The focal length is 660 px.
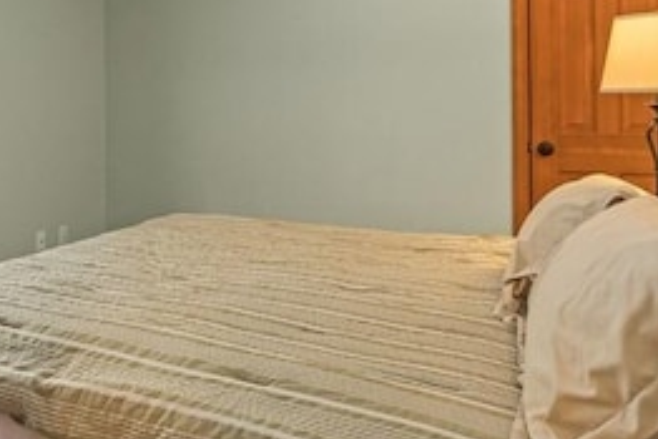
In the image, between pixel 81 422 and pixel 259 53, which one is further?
pixel 259 53

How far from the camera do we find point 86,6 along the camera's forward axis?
4085 millimetres

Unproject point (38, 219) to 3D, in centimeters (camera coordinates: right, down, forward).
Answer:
(-179, 1, 391)

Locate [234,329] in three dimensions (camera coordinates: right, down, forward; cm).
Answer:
(-24, 26, 166)

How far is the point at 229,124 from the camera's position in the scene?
4.07 metres

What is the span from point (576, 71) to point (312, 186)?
4.89 ft

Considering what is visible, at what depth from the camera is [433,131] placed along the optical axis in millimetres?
3671

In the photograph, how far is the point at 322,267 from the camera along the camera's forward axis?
2290mm

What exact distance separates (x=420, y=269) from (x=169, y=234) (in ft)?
3.22

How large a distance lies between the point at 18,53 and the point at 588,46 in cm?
308

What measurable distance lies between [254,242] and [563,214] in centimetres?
110

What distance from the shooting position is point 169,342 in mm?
1558

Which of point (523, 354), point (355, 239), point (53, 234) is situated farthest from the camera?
point (53, 234)

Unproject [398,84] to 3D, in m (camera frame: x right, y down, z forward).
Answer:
(0.36, -0.75, 3.69)

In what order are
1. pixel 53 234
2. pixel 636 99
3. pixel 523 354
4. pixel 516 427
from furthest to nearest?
pixel 53 234, pixel 636 99, pixel 523 354, pixel 516 427

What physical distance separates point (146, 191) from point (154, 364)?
302 cm

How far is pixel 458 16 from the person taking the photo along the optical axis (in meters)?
3.52

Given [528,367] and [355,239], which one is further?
[355,239]

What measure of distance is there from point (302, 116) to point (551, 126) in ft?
4.26

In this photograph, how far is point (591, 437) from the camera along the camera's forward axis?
1202 mm

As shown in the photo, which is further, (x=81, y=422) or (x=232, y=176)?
(x=232, y=176)

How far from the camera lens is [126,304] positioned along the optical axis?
1.77m

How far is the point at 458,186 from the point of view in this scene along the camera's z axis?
3.67 meters
